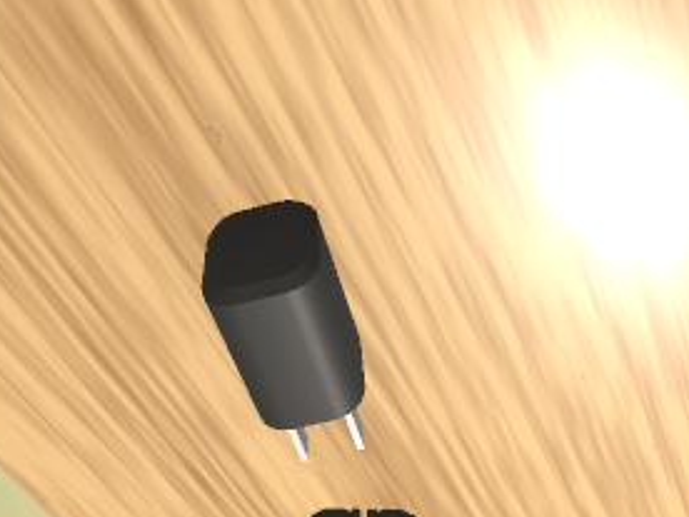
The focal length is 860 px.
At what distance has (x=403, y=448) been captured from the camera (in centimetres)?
23.0

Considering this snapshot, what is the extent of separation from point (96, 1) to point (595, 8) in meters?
0.09

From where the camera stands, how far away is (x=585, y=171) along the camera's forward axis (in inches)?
6.95

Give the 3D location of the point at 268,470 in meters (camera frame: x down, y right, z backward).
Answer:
(0.056, -0.020, -0.232)

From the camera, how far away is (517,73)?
0.529ft

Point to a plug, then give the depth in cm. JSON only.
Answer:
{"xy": [285, 318], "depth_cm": 16.0}

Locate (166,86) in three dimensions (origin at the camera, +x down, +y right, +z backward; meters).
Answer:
(-0.032, -0.033, -0.158)

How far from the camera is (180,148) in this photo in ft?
0.55

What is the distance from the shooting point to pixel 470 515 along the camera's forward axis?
9.84 inches

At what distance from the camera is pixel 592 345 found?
209mm

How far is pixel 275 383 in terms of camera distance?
170 mm

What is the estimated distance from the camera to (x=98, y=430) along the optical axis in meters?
0.22
